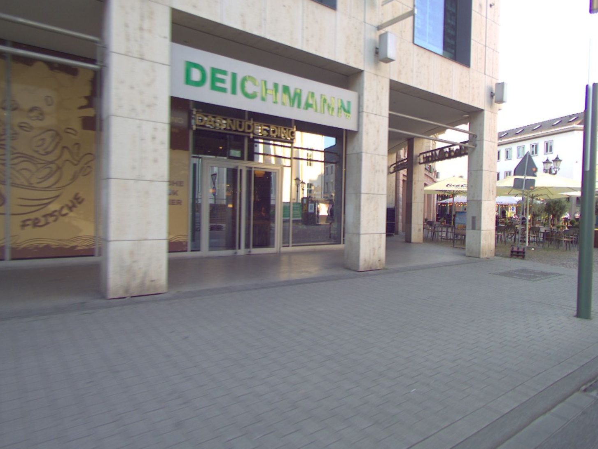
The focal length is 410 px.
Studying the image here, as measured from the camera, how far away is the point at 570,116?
50.6 m

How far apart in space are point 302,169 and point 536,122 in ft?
112

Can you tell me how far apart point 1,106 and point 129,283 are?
4587mm

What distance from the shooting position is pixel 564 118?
51199 millimetres

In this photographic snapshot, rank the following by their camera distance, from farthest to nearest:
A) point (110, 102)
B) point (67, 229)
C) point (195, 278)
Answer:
point (67, 229) → point (195, 278) → point (110, 102)

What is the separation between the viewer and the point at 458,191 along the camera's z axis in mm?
19914

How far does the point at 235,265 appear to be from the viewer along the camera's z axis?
8963 mm

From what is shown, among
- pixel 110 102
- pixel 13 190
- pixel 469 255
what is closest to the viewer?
pixel 110 102

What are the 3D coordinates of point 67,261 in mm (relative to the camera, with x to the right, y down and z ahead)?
(-4688, 713, 8553)

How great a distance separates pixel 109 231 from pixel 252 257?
15.1ft

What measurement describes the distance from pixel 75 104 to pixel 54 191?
69.4 inches

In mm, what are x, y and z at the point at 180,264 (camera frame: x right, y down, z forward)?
(-2498, 819, 8805)

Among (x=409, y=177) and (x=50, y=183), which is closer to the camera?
(x=50, y=183)

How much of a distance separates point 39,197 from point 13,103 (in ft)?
5.75

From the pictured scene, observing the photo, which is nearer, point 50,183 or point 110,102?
point 110,102

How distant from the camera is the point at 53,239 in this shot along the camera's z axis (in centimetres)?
843

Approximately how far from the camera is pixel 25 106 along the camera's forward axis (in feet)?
26.4

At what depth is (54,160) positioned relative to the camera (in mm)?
8365

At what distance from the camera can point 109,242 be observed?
5924 millimetres

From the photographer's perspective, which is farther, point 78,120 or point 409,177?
point 409,177

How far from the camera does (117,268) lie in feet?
19.7

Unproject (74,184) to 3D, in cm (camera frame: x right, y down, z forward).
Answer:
(-459, -79, 860)

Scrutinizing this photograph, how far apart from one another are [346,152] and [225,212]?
1885 centimetres
